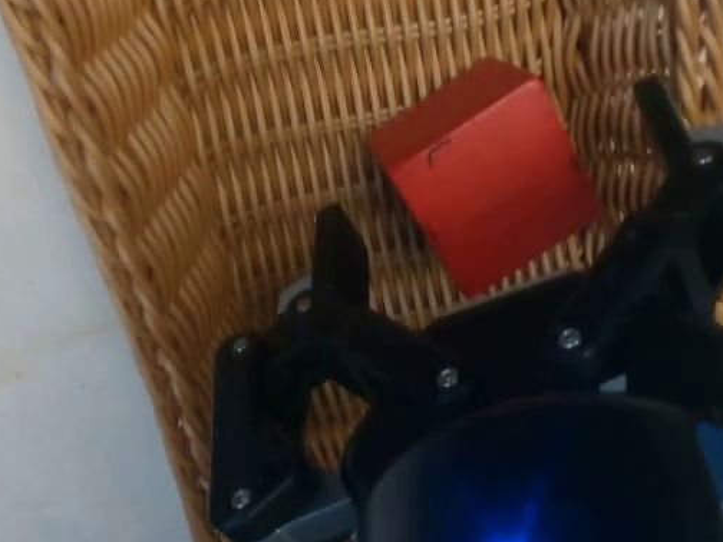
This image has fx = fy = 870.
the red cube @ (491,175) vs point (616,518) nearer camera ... point (616,518)
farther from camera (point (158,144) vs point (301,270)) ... point (301,270)
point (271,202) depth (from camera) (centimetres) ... 30.0
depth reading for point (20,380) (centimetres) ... 33.8
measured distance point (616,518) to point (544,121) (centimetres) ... 15.6
